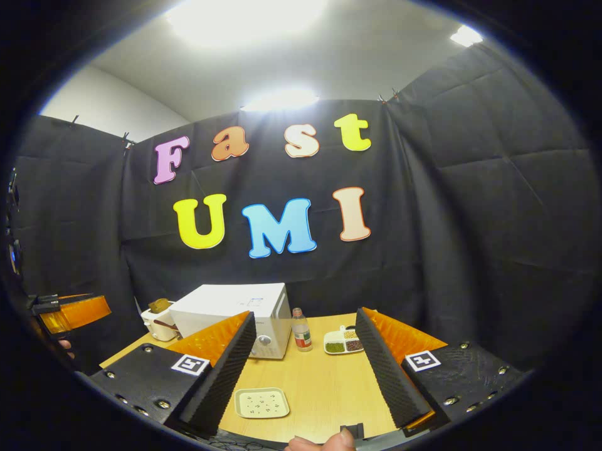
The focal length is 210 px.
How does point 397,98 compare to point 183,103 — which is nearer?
point 397,98

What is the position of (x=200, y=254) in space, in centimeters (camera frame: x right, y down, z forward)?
(-50.8, 16.1, 90.7)

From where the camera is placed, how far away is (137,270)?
888 millimetres

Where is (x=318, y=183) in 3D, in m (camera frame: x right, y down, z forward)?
(0.083, -0.228, 0.938)

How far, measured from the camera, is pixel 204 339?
0.304 feet

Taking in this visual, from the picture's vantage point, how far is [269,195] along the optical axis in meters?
0.932

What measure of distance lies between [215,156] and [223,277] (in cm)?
72.0

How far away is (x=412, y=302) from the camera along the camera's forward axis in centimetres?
82.8

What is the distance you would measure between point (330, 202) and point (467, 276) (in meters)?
0.716

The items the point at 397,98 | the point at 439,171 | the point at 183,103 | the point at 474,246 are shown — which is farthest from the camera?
the point at 183,103

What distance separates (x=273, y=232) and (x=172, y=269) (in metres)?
0.623

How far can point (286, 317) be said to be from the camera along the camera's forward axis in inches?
27.23

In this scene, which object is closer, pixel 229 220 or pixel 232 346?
pixel 232 346

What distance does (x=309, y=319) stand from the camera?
0.808 metres

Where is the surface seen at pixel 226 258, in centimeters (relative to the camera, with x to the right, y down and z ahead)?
(-36.3, 17.9, 90.6)

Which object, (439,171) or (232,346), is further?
(439,171)

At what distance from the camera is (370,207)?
91.7 cm

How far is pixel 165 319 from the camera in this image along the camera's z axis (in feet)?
1.927

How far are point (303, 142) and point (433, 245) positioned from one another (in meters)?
0.859

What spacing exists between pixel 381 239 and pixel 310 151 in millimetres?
618

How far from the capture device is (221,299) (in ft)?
2.013

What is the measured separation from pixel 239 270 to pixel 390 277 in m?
0.726

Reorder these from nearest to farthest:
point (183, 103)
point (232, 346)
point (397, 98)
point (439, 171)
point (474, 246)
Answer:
1. point (232, 346)
2. point (474, 246)
3. point (439, 171)
4. point (397, 98)
5. point (183, 103)
